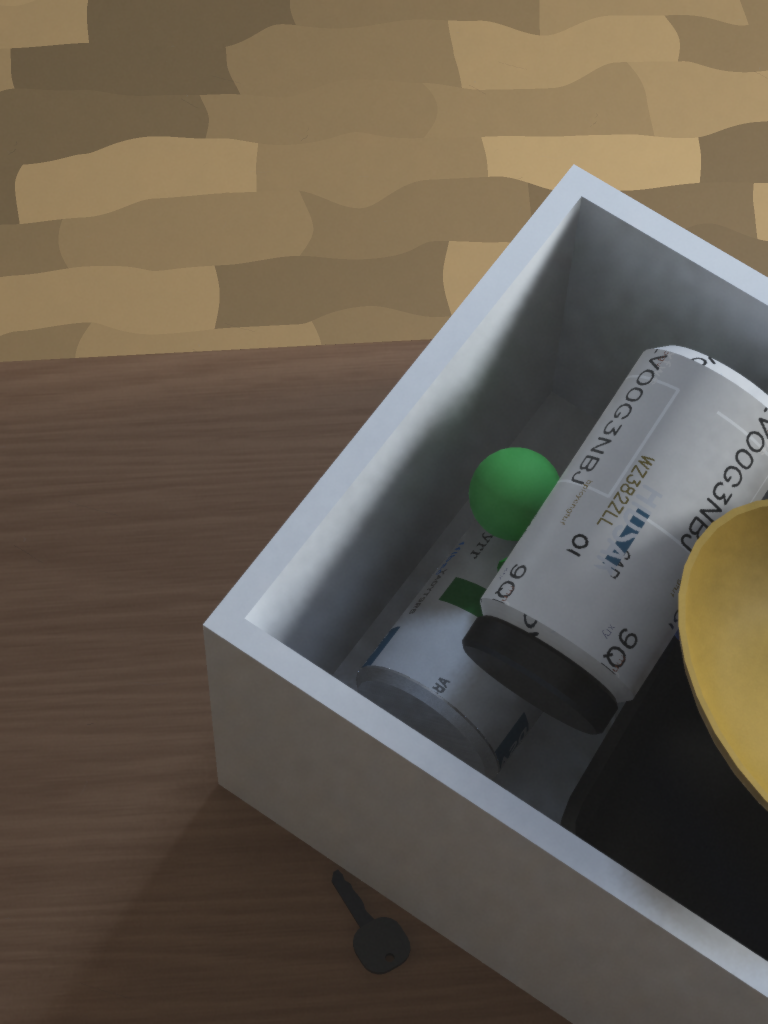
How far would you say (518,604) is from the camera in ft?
3.48

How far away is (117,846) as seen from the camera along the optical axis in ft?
3.86

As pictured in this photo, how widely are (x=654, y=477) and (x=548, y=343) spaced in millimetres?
169

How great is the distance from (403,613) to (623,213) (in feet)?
0.64

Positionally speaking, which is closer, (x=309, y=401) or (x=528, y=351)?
(x=528, y=351)

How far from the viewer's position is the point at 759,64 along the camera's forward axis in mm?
2175

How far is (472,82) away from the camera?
2.16 m

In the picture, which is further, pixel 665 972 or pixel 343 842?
pixel 343 842

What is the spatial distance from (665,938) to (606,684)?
11.5cm

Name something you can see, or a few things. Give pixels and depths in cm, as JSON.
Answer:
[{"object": "jar", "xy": [622, 538], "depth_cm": 106.1}, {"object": "key", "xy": [373, 933], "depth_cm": 115.7}]

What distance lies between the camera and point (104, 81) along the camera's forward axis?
7.070 ft

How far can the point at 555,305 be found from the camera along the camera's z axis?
1.19 meters

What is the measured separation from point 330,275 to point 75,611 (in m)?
0.89

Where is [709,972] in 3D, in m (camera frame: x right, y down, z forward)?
(0.119, 0.169, 0.993)

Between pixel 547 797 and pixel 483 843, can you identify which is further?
pixel 547 797

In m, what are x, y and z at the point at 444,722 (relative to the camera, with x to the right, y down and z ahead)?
(0.025, 0.088, 1.133)

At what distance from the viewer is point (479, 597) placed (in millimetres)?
1148

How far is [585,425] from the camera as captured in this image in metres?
1.27
